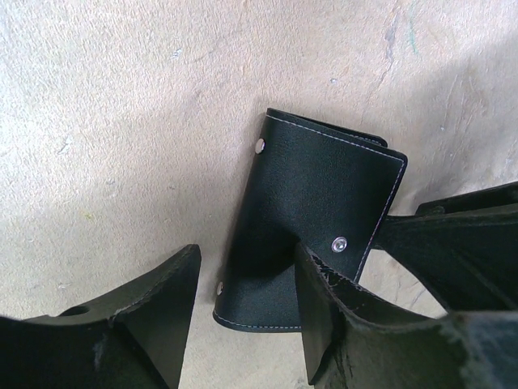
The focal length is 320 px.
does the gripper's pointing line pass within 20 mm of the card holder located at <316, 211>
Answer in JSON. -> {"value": false}
